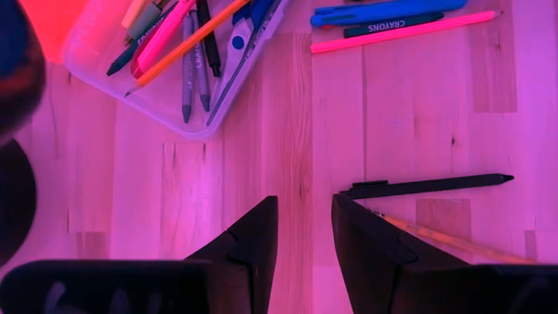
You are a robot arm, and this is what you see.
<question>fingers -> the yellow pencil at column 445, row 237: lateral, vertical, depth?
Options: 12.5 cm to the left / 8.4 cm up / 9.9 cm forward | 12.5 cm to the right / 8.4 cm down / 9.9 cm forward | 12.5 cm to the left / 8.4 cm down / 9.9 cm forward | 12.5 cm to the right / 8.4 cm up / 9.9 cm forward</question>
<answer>12.5 cm to the right / 8.4 cm down / 9.9 cm forward</answer>
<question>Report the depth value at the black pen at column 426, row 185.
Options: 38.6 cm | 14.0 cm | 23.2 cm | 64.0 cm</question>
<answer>23.2 cm</answer>
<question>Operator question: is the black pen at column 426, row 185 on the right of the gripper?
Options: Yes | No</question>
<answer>Yes</answer>
